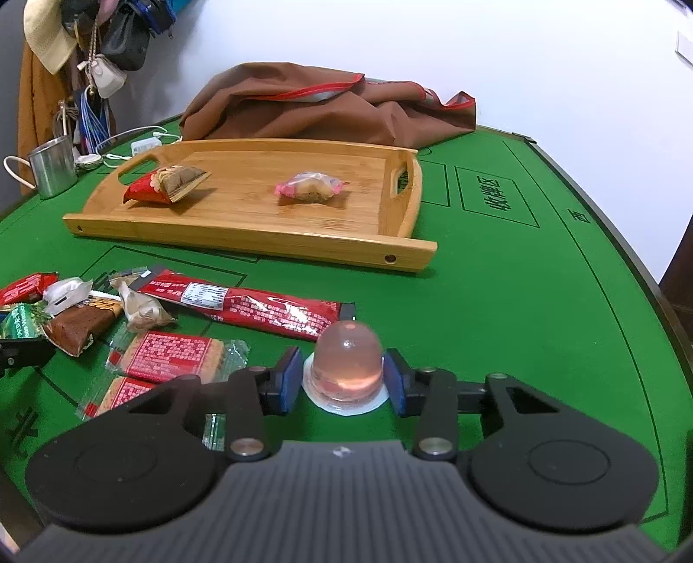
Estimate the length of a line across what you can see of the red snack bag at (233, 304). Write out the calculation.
True size ≈ 2.3 cm
Edges: (230, 323), (237, 287)
Apparent size = √((237 − 230)² + (323 − 287)²) = 37 px
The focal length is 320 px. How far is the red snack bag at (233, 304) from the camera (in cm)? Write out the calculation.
Distance = focal length × true size / apparent size = 320 × 2.3 / 37 = 19.9 cm
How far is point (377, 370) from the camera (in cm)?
13.5
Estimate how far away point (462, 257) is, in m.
0.265
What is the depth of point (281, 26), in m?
0.709
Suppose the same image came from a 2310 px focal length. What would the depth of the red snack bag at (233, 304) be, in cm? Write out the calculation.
Distance = focal length × true size / apparent size = 2310 × 2.3 / 37 = 143.6 cm
